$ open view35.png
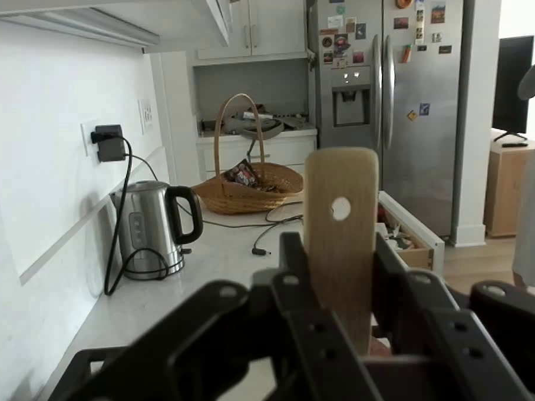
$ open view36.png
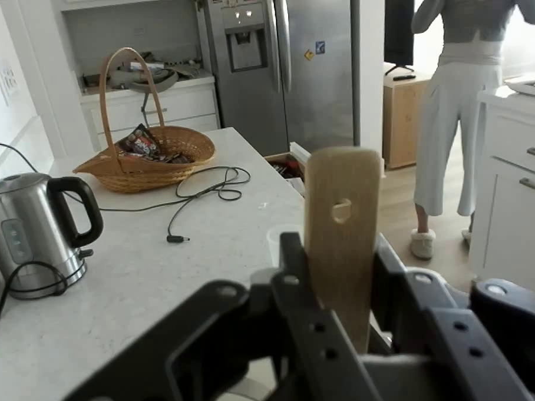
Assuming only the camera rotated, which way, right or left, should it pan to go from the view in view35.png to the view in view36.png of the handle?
Right
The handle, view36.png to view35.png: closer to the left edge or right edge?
Right edge
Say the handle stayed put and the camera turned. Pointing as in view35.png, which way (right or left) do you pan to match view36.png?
Right
